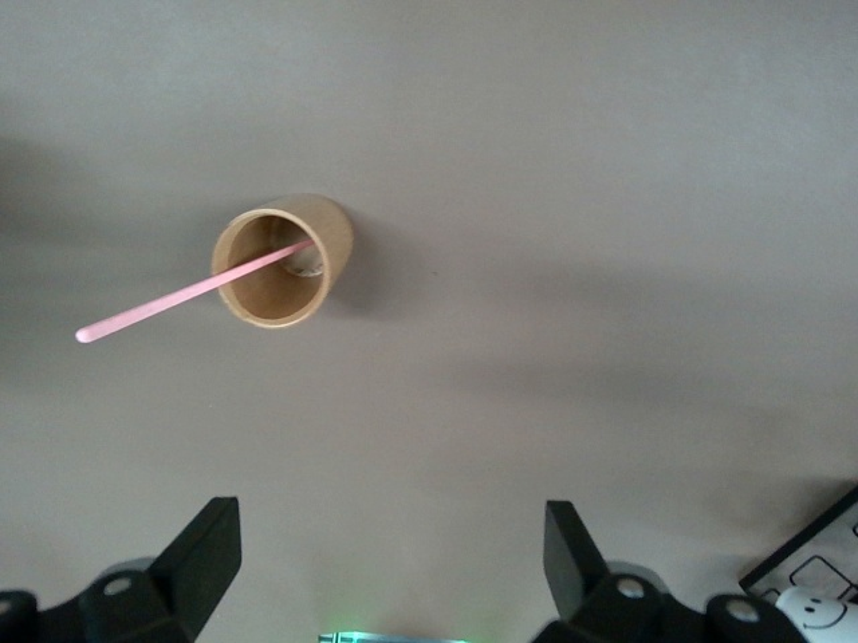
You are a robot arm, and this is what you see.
Looking through the back of a transparency of this image, is the chopstick located at column 188, row 294 on the left or right of the brown cup located at column 331, row 239?
Answer:
right
Mirror the photo across its vertical centre line. From the chopstick located at column 188, row 294, which way is the brown cup located at column 331, row 239 now, right or left?
Answer:
left
